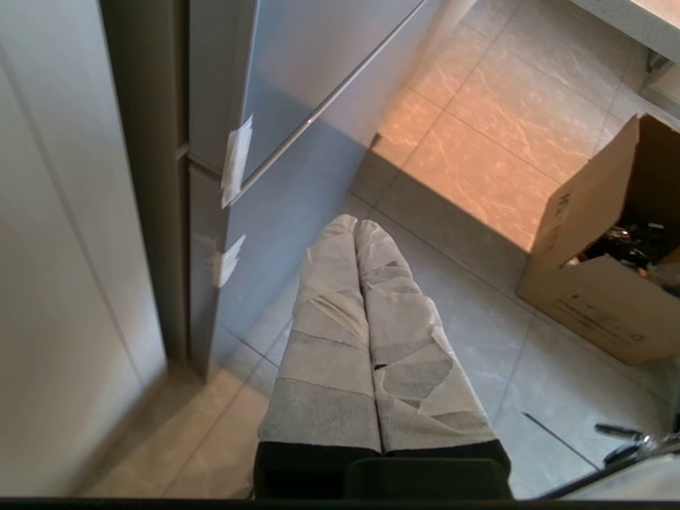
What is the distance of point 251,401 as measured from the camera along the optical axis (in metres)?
1.092

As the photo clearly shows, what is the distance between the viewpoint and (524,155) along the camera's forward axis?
1748 millimetres

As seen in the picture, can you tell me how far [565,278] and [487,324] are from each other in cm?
24.6

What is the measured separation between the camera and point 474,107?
1.793 metres

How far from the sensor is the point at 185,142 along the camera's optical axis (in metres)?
0.392

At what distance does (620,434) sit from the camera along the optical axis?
1346 millimetres

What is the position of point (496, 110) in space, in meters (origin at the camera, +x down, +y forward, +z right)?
(-0.559, 1.818, 0.597)

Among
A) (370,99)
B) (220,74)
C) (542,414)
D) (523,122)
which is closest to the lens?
(220,74)

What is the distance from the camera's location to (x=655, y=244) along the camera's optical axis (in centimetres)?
159.7

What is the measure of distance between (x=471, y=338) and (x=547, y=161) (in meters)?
0.825

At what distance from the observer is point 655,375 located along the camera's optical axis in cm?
148.2

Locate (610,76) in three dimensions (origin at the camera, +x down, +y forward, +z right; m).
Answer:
(-0.801, 2.134, 1.204)

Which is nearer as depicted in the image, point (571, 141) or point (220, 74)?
point (220, 74)

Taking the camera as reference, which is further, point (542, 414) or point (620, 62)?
point (620, 62)

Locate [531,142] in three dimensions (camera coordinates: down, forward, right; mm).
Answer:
(-426, 1792, 720)

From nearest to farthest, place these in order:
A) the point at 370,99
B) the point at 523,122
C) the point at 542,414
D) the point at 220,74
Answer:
the point at 220,74 → the point at 370,99 → the point at 542,414 → the point at 523,122

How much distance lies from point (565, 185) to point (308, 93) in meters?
1.393

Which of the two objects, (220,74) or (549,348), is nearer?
(220,74)

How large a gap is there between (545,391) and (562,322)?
0.768 feet

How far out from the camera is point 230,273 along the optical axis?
1.955ft

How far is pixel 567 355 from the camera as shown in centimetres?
142.2

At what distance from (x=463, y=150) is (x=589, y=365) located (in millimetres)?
813

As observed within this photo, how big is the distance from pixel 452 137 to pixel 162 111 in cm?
146.7
